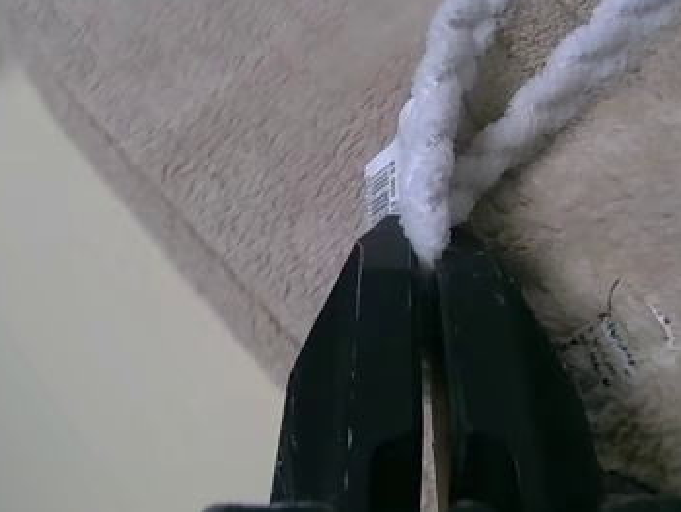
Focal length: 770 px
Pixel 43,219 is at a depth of 233 mm.
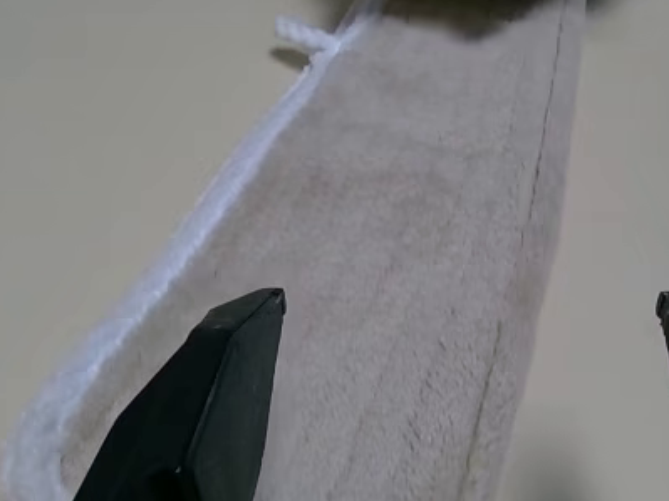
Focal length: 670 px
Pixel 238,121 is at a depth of 297 mm.
